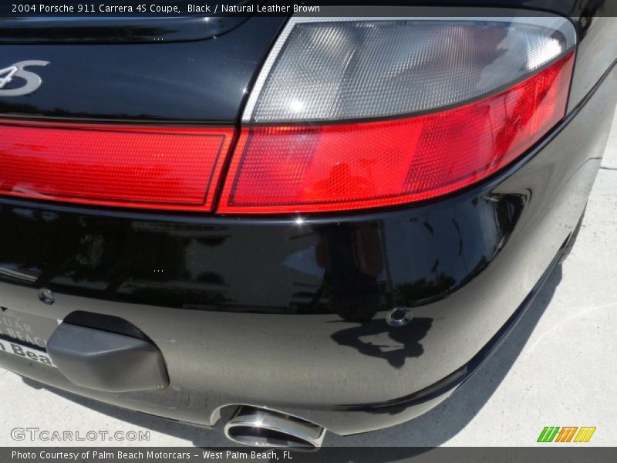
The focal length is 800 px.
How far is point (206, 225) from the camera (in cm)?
92.1
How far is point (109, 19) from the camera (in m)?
0.971
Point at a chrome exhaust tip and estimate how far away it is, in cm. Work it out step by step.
Pixel: (272, 429)
Edge pixels: (226, 423), (323, 437)
Apparent size = √((323 - 226)² + (437 - 423)²) = 98 px
Actual size ≈ 13.4 cm
Depth = focal length · actual size / apparent size = 800 · 13.4 / 98 = 109.4 cm
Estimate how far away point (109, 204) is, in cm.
95.4
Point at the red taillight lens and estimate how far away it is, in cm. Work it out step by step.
Pixel: (391, 153)
Edge pixels: (224, 194), (564, 110)
Apparent size = √((564 - 224)² + (194 - 110)²) = 350 px
Actual size ≈ 39.7 cm
Depth = focal length · actual size / apparent size = 800 · 39.7 / 350 = 90.7 cm
